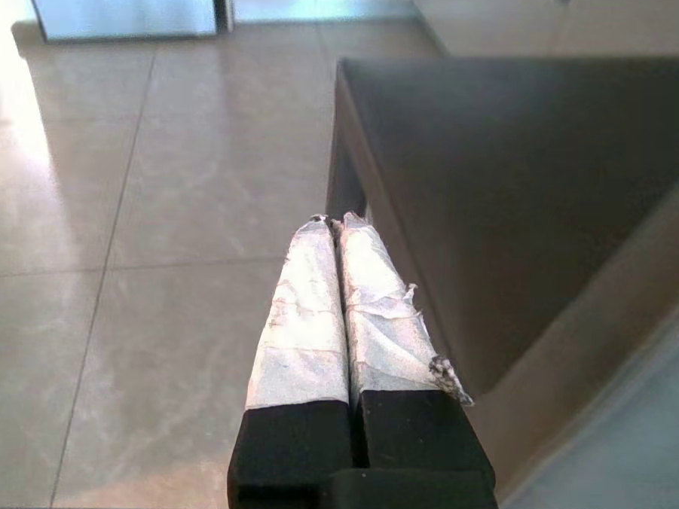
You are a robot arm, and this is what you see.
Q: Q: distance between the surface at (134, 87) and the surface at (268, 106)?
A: Roughly 45.7 cm
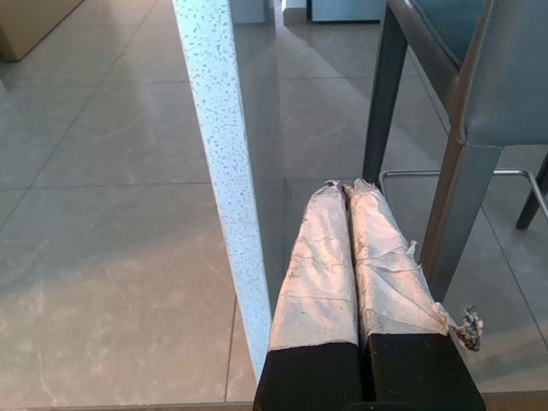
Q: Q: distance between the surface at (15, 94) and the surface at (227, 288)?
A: Roughly 128.8 cm
